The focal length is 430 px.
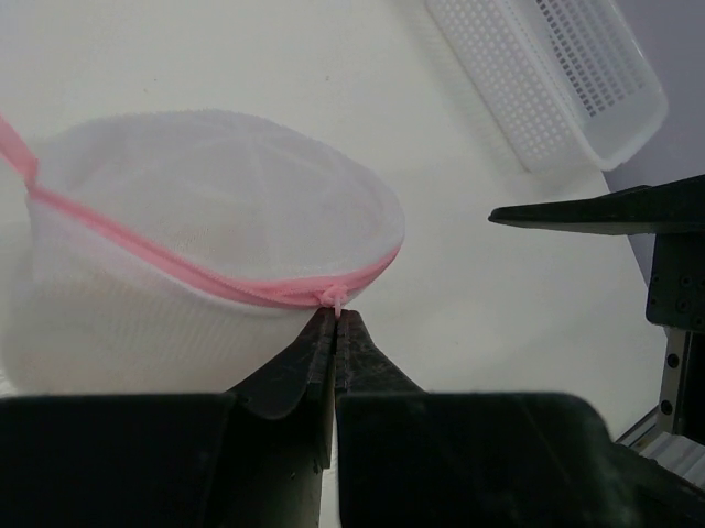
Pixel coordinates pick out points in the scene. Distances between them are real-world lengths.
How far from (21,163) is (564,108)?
50.8cm

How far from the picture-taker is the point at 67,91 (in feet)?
1.065

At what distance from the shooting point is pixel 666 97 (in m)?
0.631

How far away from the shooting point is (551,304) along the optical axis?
1.780 ft

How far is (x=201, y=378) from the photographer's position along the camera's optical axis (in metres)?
0.296

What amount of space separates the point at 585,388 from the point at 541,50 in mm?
509

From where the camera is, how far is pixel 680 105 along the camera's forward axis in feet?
2.041

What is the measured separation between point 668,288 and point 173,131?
1.132 ft

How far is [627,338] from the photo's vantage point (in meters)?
0.604

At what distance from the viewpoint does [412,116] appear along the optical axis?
1.643 ft

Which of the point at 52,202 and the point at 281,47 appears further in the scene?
the point at 281,47

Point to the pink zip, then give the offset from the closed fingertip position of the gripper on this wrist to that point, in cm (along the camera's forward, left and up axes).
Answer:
(165, 259), offset (13.1, 11.8, 2.3)

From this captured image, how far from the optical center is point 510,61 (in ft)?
1.636

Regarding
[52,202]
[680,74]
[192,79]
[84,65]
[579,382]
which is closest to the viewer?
[52,202]

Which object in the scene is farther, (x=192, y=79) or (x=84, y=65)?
(x=192, y=79)

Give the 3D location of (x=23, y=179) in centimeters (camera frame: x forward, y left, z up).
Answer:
(29.5, 23.0, 6.3)

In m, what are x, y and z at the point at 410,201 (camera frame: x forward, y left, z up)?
(0.467, -0.059, 0.074)

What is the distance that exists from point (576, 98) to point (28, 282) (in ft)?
2.431
